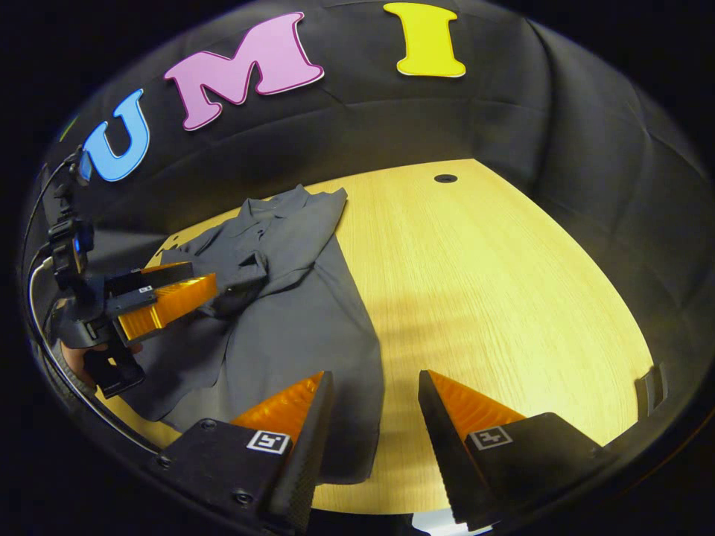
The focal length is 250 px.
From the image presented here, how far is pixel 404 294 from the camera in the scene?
0.273 metres

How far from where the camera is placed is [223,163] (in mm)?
503

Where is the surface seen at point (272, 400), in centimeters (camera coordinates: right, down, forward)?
(-4.6, 8.0, 10.3)

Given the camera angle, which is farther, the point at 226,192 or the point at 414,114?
the point at 226,192

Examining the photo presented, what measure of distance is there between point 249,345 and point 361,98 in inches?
22.38

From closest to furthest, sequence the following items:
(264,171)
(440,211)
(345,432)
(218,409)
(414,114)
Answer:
(345,432), (218,409), (440,211), (414,114), (264,171)

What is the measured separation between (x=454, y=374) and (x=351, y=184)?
0.521 m

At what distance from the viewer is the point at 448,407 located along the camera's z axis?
91 mm

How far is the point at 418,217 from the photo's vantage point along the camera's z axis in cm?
38.9

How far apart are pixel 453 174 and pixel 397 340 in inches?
18.31

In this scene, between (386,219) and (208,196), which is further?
(208,196)

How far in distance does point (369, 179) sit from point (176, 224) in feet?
2.270

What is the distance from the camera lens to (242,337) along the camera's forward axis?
0.896 feet

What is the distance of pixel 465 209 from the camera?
375 millimetres

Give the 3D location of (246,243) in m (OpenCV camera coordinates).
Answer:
(-0.244, -0.063, 0.481)

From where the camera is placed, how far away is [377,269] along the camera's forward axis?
1.036 feet

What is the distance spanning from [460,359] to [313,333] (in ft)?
0.525

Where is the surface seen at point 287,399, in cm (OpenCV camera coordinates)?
(-3.9, 8.0, 10.7)

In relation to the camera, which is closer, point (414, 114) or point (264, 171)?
point (414, 114)

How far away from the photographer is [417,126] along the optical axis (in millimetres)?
470

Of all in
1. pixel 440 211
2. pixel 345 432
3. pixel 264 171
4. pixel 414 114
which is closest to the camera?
pixel 345 432

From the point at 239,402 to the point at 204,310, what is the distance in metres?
0.159

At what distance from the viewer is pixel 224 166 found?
51.2 cm
